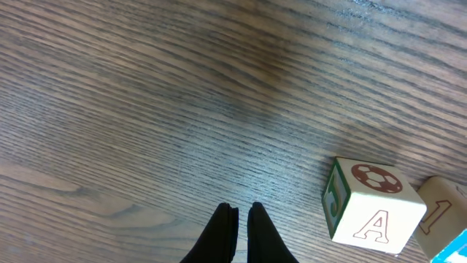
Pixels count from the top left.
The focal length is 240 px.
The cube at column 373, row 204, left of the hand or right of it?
right

